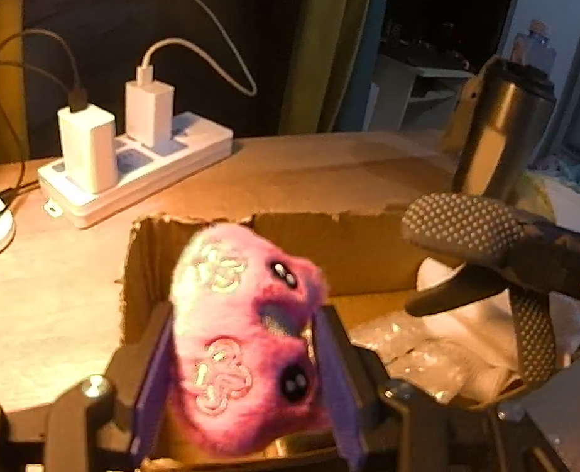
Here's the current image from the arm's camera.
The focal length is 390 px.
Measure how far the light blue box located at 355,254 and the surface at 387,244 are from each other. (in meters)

I can't spot any light blue box.

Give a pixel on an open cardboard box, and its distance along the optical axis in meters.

308,246, 0.23m

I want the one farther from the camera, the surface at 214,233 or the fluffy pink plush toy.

the surface at 214,233

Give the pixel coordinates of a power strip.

133,171

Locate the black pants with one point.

I can't see the black pants here.

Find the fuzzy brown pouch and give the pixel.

There isn't a fuzzy brown pouch in this view.

